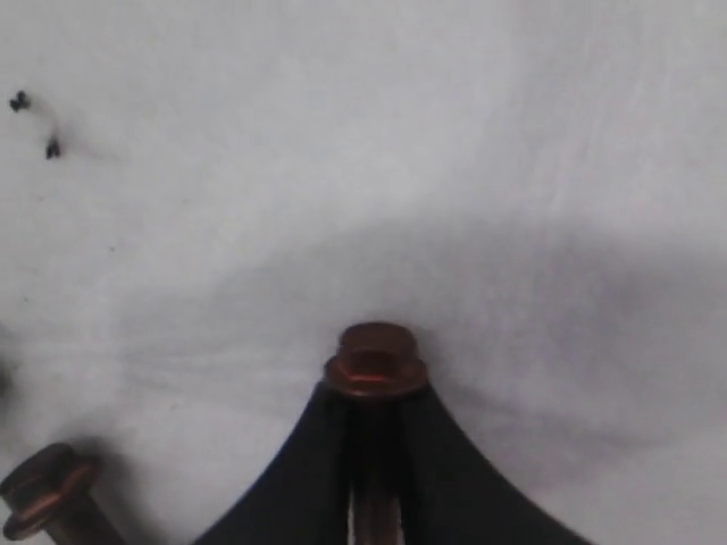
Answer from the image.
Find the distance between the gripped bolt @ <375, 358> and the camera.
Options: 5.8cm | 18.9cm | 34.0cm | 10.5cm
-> 10.5cm
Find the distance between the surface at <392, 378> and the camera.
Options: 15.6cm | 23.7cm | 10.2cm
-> 10.2cm
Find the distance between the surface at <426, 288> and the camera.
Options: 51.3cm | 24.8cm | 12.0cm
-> 12.0cm
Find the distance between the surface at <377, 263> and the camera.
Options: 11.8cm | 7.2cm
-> 11.8cm
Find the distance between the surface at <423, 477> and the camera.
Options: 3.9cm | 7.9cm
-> 7.9cm
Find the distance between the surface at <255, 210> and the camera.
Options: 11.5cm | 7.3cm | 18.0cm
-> 11.5cm
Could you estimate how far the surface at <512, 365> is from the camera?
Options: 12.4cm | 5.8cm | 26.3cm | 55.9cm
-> 12.4cm
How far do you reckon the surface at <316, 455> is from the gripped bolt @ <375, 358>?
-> 2.5cm
